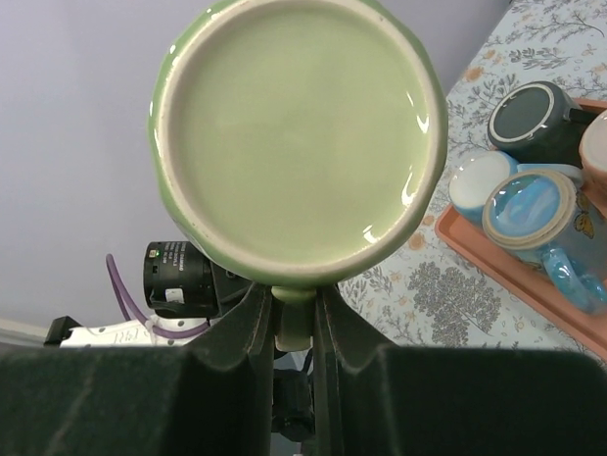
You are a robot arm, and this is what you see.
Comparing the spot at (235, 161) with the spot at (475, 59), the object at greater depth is the spot at (475, 59).
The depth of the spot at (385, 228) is 4.0 inches.
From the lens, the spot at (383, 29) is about 3.7 inches away.
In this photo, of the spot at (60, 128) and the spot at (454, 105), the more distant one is the spot at (454, 105).
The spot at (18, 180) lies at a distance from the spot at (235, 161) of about 26.2 inches.
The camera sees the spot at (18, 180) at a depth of 23.5 inches.
